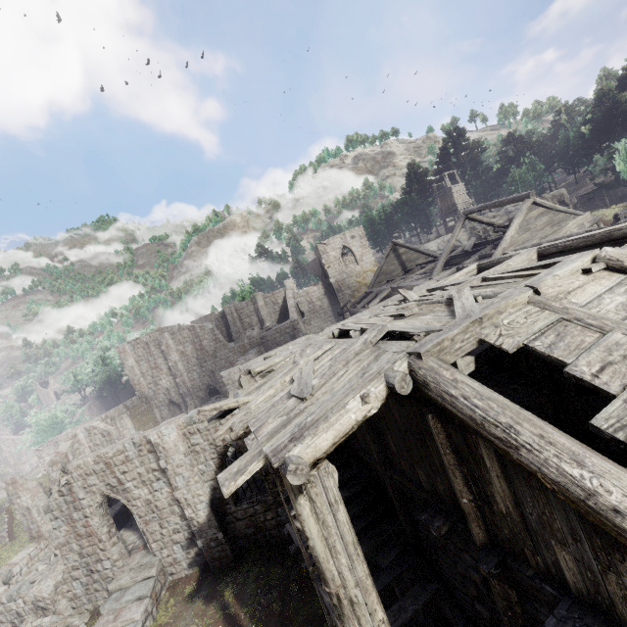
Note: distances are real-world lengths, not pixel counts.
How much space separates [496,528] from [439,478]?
1020mm

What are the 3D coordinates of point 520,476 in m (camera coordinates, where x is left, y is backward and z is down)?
(-2.51, -3.80, 1.98)

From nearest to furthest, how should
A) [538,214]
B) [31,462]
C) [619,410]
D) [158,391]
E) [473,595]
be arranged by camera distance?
1. [619,410]
2. [473,595]
3. [538,214]
4. [158,391]
5. [31,462]

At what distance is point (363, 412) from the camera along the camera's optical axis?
14.5 ft

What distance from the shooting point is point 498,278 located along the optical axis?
7.74 metres

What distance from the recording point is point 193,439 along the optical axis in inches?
591

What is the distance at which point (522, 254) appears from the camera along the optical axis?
9.25m

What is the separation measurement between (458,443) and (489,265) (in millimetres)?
8208

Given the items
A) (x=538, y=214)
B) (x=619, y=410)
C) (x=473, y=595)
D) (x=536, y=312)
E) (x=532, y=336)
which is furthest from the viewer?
(x=538, y=214)

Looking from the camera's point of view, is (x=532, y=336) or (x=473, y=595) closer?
(x=532, y=336)

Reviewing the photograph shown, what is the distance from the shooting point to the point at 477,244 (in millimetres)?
26953

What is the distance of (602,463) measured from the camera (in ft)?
9.86

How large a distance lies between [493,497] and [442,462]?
0.88 m

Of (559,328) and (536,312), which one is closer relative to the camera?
(559,328)

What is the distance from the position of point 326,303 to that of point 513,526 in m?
35.7

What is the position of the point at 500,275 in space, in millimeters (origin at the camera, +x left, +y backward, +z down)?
(-4607, -7738, -931)

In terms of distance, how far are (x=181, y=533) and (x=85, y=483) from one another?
5.34m

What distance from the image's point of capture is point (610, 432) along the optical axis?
336cm

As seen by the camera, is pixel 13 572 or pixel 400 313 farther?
pixel 13 572

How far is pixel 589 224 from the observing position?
18.6 meters

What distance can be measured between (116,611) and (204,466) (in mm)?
7195

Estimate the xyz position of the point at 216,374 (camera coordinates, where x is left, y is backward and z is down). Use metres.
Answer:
(11.01, -35.41, 6.92)

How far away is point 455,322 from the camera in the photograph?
17.1 ft
